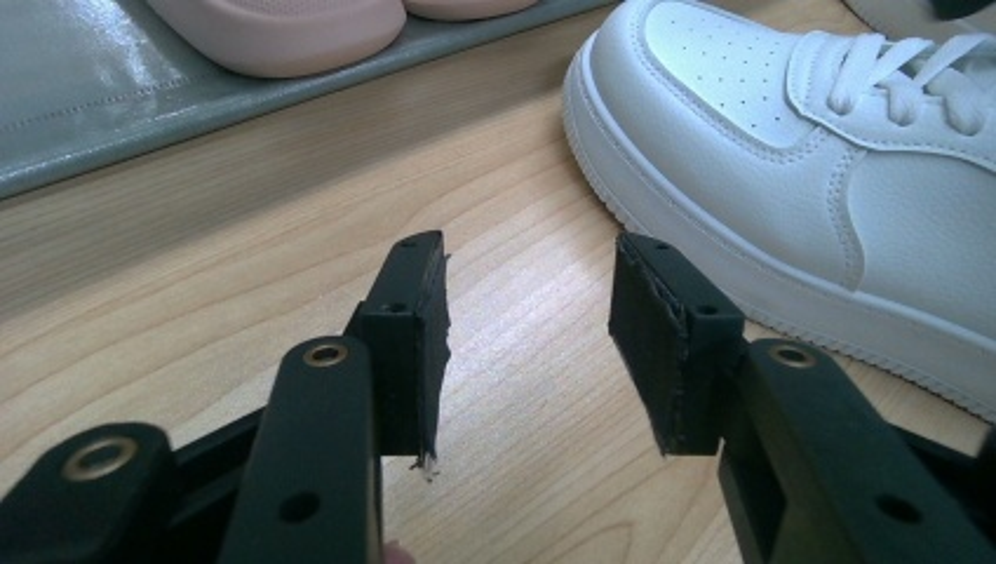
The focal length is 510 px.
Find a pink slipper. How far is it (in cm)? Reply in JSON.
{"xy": [268, 38], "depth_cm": 18.5}
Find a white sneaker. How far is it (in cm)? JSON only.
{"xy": [792, 158], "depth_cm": 16.5}
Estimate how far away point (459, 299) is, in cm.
17.7
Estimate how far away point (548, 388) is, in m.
0.166
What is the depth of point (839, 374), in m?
0.068
